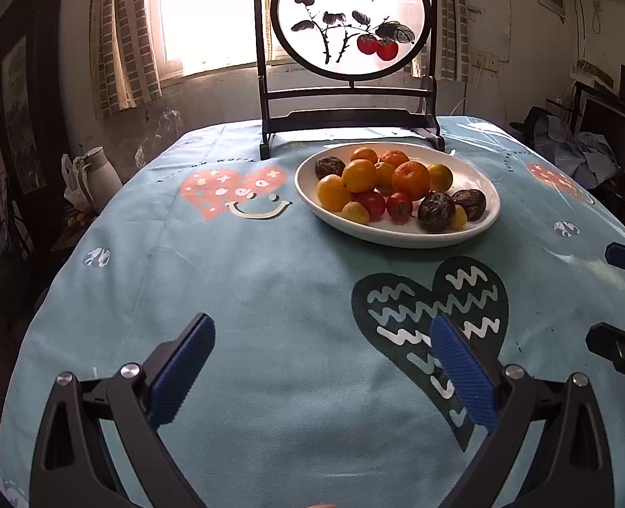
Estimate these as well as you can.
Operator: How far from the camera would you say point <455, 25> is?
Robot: 64.6 centimetres
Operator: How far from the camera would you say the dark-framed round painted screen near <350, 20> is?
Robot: 35.4 centimetres
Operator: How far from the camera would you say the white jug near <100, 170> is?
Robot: 67.3 centimetres
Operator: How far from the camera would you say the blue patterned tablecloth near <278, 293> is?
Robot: 22.1 centimetres
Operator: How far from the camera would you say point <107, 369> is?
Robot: 15.9 centimetres
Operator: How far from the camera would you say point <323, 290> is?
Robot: 22.2 centimetres
